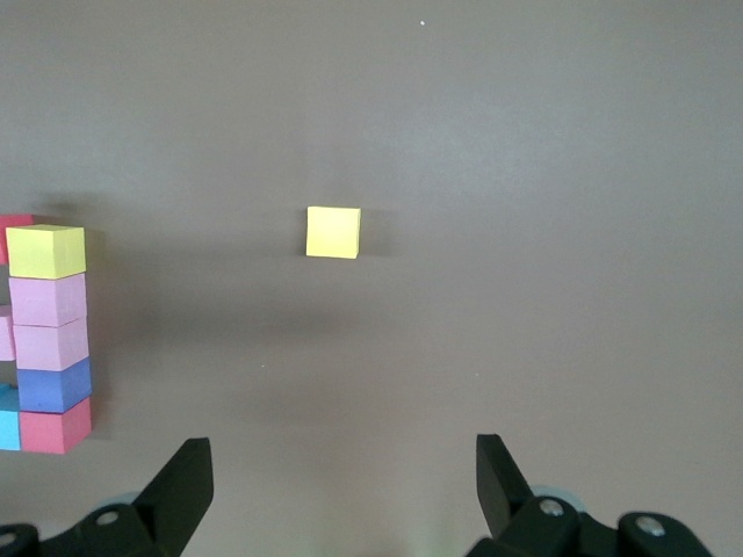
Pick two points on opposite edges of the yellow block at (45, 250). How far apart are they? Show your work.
True size ≈ 6.6 cm
Opposite edges: (45, 225), (45, 277)
Size in pixels = 277 - 225 = 52 px
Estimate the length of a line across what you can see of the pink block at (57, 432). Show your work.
True size ≈ 5.8 cm
Opposite edges: (53, 413), (62, 453)
Size in pixels = √((62 - 53)² + (453 - 413)²) = 41 px
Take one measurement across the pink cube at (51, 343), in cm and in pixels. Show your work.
True size ≈ 5.9 cm
Opposite edges: (50, 327), (54, 370)
Size in pixels = √((54 - 50)² + (370 - 327)²) = 43 px
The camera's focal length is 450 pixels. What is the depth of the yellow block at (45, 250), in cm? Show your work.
Distance = focal length · true size / size in pixels = 450 · 6.6 / 52 = 57.1 cm
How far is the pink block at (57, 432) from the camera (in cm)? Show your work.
Distance = focal length · true size / size in pixels = 450 · 5.8 / 41 = 63.7 cm
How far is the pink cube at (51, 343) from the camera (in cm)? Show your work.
Distance = focal length · true size / size in pixels = 450 · 5.9 / 43 = 61.7 cm
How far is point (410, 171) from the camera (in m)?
0.587
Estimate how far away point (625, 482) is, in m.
0.662
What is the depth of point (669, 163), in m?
0.573
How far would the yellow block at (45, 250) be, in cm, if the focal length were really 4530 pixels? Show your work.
Distance = focal length · true size / size in pixels = 4530 · 6.6 / 52 = 575.0 cm
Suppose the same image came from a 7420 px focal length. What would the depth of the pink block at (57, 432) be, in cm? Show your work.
Distance = focal length · true size / size in pixels = 7420 · 5.8 / 41 = 1049.7 cm
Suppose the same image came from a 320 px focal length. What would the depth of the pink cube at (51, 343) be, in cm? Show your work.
Distance = focal length · true size / size in pixels = 320 · 5.9 / 43 = 43.9 cm
